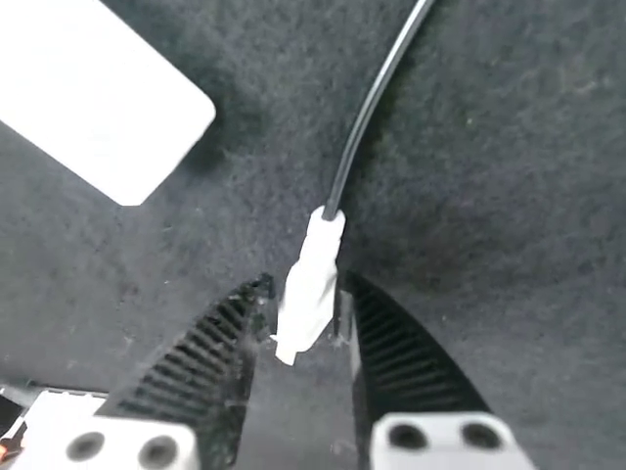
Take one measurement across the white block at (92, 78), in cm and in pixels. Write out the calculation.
Real size ≈ 3.3 cm
Edge pixels: (42, 149), (129, 28)
Size in pixels = √((129 - 42)² + (149 - 28)²) = 149 px
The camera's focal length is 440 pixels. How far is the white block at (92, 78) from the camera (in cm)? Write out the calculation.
Depth = focal length × real size / size in pixels = 440 × 3.3 / 149 = 9.7 cm
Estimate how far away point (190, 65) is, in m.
0.097
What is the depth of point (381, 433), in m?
0.075
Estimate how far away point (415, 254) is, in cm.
12.0
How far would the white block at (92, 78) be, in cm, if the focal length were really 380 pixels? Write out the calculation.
Depth = focal length × real size / size in pixels = 380 × 3.3 / 149 = 8.4 cm
